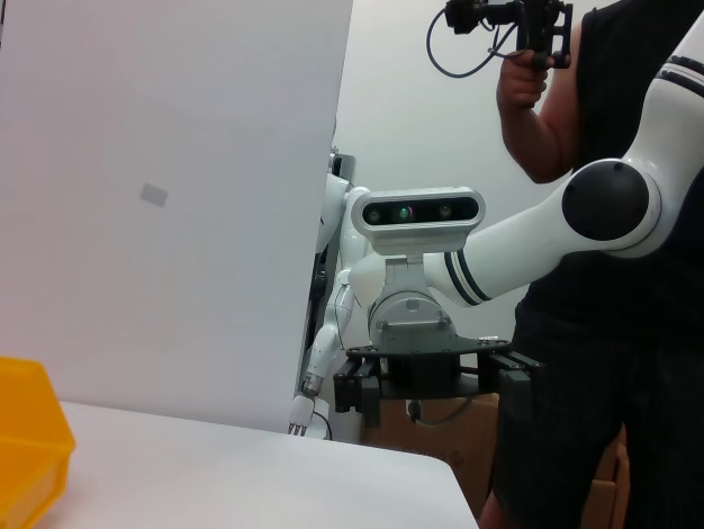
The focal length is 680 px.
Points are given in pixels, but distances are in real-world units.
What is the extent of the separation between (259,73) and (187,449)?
0.43 meters

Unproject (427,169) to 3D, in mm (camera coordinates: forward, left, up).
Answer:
(2681, -296, 372)

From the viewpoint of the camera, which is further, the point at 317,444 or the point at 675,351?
the point at 675,351

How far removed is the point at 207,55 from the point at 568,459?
0.86 m

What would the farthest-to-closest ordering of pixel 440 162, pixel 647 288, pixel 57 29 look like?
pixel 440 162 > pixel 647 288 > pixel 57 29

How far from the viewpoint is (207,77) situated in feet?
2.64

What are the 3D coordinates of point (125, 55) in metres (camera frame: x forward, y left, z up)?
(0.794, 0.260, 0.240)

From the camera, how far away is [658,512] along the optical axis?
1072 millimetres

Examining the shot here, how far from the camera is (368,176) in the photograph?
104.78 inches

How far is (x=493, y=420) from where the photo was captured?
2500 millimetres

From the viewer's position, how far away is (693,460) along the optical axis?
103.1cm

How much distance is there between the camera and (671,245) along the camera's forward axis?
102.3 centimetres

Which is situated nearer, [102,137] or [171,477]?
[171,477]

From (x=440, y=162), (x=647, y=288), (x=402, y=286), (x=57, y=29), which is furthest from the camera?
(x=440, y=162)

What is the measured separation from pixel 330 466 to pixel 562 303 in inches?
22.61

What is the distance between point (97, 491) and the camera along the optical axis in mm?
588

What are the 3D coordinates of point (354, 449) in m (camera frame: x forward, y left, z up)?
(0.799, -0.003, -0.216)

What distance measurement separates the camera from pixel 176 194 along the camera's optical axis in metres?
0.81

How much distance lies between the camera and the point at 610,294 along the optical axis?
1.09 meters

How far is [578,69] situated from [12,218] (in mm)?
865

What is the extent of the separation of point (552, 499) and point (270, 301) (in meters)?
0.69

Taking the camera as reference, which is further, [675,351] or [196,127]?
[675,351]

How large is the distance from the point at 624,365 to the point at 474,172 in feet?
5.51
